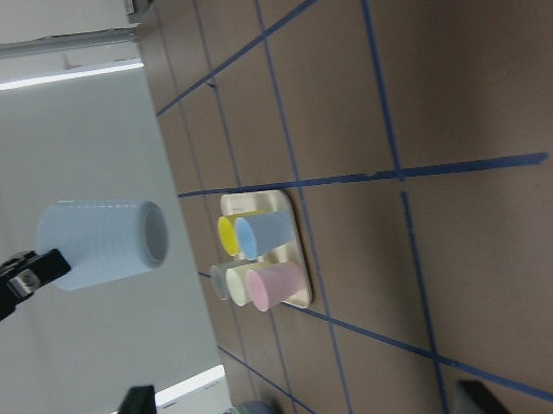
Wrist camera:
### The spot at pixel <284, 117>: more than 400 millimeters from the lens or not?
yep

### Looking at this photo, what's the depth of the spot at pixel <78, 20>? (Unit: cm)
120.8 centimeters

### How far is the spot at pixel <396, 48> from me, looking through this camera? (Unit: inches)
19.0 inches

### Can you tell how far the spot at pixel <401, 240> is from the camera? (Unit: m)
0.554 meters

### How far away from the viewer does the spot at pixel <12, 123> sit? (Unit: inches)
48.8 inches

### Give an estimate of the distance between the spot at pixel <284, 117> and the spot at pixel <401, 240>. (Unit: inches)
9.1 inches

